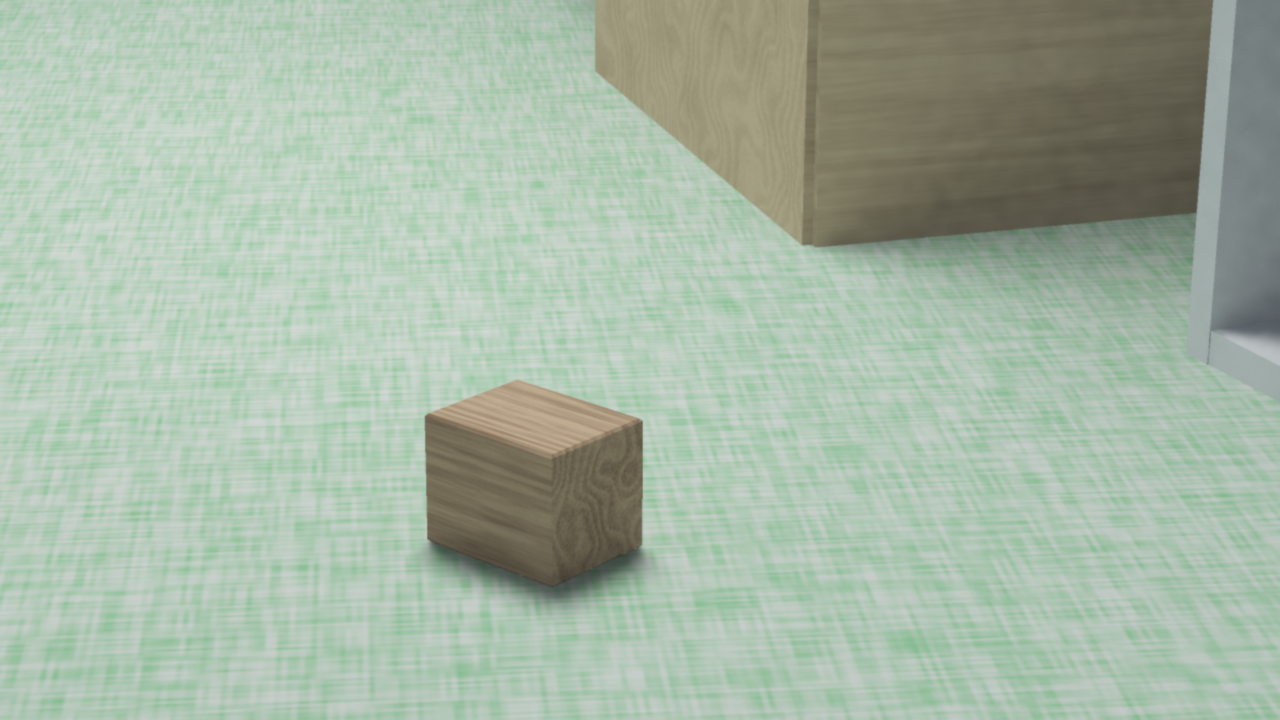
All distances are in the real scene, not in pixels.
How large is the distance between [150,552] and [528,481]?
10.0 cm

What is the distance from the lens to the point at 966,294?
0.89 metres

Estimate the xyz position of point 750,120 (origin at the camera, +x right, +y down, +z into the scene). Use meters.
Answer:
(0.039, -0.084, 0.974)

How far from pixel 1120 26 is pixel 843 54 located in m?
0.10

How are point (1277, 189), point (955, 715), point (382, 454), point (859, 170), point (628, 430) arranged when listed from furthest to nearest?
point (859, 170), point (1277, 189), point (382, 454), point (628, 430), point (955, 715)

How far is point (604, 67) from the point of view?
1145 millimetres

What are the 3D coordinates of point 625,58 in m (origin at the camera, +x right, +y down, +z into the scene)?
(-0.006, -0.121, 1.115)

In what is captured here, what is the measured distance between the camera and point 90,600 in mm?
669

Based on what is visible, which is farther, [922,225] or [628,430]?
[922,225]

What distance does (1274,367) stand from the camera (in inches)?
31.45

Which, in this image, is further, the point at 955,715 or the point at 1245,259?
the point at 1245,259

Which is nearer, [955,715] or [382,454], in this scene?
[955,715]

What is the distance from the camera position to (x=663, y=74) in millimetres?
1067

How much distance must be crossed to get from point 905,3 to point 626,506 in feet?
0.94

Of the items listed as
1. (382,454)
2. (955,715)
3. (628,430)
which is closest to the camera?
(955,715)

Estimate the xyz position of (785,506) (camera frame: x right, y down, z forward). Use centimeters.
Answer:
(3.8, 3.8, 72.5)

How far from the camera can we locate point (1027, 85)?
3.075ft

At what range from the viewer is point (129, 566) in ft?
2.26

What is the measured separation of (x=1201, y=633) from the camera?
0.66 metres

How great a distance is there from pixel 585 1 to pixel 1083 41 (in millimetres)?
391

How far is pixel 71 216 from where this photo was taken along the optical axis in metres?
0.96

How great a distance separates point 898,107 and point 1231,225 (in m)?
0.15

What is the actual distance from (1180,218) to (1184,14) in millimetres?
72
